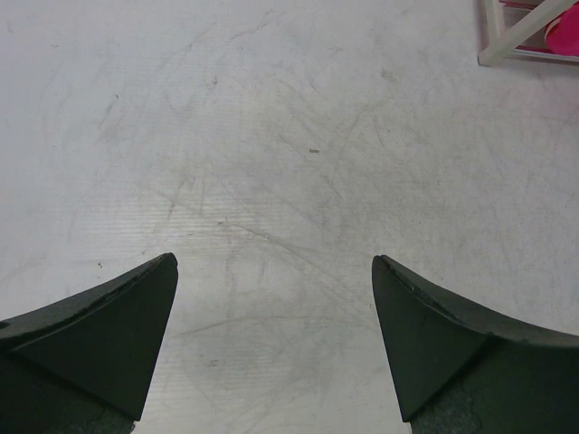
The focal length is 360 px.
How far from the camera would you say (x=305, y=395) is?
33.9 centimetres

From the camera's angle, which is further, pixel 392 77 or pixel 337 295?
pixel 392 77

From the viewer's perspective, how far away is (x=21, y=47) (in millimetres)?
329

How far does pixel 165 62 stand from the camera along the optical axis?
13.94 inches

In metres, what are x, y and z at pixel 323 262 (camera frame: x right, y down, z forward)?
(0.036, 0.042, 0.360)

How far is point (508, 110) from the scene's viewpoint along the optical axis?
1.412ft

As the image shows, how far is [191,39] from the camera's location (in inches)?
14.27

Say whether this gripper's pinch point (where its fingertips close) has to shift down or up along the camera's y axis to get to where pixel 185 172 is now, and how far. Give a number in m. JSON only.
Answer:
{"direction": "up", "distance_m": 0.064}

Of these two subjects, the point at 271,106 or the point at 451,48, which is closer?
the point at 271,106

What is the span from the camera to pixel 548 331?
0.248ft

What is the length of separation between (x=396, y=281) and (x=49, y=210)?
0.321 metres

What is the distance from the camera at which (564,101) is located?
0.449 m

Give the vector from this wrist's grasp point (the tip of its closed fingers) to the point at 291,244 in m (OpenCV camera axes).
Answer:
(0.009, 0.006, 0.206)

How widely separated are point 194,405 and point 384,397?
18.5 centimetres

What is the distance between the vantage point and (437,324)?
84 mm

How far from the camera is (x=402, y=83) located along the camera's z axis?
1.330 ft

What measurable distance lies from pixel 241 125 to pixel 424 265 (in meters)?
0.244

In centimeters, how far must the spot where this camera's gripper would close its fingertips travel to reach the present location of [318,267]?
21.4

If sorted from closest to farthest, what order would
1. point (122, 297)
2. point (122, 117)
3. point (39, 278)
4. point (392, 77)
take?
point (122, 297), point (39, 278), point (122, 117), point (392, 77)

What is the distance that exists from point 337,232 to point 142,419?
0.249 m

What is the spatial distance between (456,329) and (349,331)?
0.296m

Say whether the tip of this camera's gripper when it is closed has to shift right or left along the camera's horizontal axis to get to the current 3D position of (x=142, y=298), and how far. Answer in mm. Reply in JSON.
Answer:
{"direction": "left", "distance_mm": 42}

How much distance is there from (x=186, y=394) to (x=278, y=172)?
0.226 metres

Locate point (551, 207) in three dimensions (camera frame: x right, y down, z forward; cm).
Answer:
(31.8, -1.6, 42.4)

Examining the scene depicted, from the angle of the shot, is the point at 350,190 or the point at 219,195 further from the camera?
the point at 350,190

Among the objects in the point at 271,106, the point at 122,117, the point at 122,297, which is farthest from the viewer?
the point at 271,106

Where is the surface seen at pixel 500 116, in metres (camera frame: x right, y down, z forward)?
(0.258, -0.127, 0.427)
